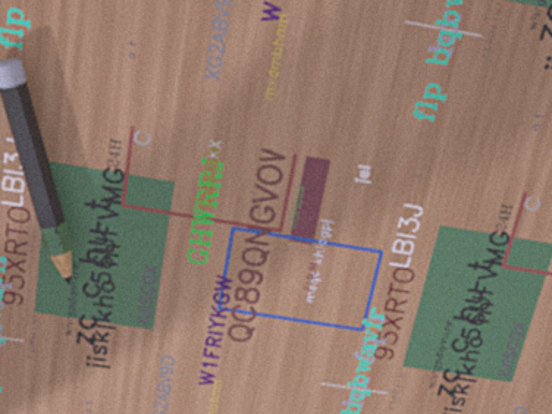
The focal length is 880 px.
Prompt: What is the depth value of the pencil at pixel (34, 162)? Answer in a sentence.
Response: The camera sees the pencil at pixel (34, 162) at a depth of 335 millimetres.

Prompt: Which one's further back, the spot at pixel (181, 9) or the spot at pixel (404, 411)? Answer in a sentence.
Response: Between the spot at pixel (181, 9) and the spot at pixel (404, 411), the more distant from the lens is the spot at pixel (404, 411).

Prompt: What depth would a depth sensor at the camera report for the spot at pixel (347, 19)? Answer in a sentence.
Response: The camera is separated from the spot at pixel (347, 19) by 329 millimetres.

Prompt: Work out how far the spot at pixel (486, 24) is from the camera's viewpoint. Answer in a sentence.
Response: In camera coordinates, the spot at pixel (486, 24) has a depth of 331 millimetres.

Prompt: What's the camera's distance to the spot at pixel (234, 28)? Answer in a sentence.
Response: Relative to the camera, the spot at pixel (234, 28) sits at a depth of 329 millimetres.

